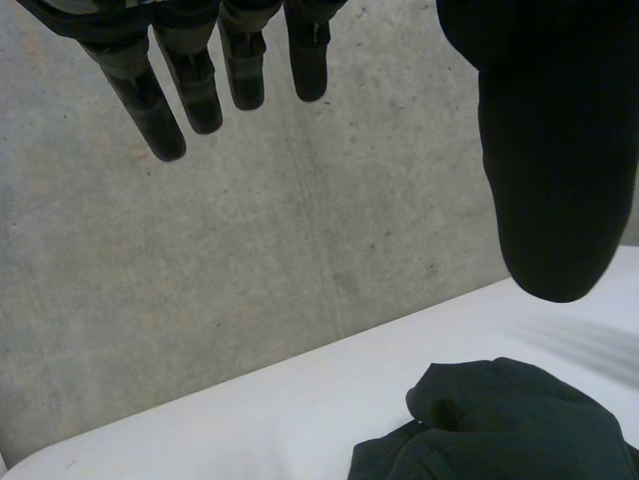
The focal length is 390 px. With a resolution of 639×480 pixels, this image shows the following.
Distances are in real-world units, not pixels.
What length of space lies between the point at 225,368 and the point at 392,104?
1.873 ft

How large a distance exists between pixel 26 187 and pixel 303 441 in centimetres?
54.1

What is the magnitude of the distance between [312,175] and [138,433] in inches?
19.55

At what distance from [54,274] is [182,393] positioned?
28.1 cm

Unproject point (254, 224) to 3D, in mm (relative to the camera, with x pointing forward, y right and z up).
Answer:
(682, -115, 33)

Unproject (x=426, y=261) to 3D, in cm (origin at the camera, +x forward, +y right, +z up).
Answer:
(78.4, 21.3, -3.6)

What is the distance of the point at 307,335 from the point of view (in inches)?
28.54

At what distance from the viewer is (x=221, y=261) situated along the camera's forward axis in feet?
2.20

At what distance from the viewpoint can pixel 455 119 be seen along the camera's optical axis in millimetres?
776

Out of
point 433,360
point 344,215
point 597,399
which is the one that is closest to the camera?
point 597,399

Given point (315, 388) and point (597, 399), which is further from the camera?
point (315, 388)

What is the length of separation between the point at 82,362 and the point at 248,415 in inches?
11.47

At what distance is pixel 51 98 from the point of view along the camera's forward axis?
58.1 cm

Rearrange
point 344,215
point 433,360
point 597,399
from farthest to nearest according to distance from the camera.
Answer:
1. point 344,215
2. point 433,360
3. point 597,399

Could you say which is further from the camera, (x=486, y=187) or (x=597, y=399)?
(x=486, y=187)

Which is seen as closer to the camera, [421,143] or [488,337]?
[488,337]

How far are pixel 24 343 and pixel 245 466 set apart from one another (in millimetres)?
412

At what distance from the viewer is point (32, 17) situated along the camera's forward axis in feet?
1.85

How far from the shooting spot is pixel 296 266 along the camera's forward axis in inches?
27.91

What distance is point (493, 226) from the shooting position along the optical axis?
824mm

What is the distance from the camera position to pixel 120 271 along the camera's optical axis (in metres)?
0.63

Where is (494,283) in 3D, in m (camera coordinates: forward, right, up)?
(0.831, 0.371, -0.085)

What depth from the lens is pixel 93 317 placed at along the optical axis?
2.042ft
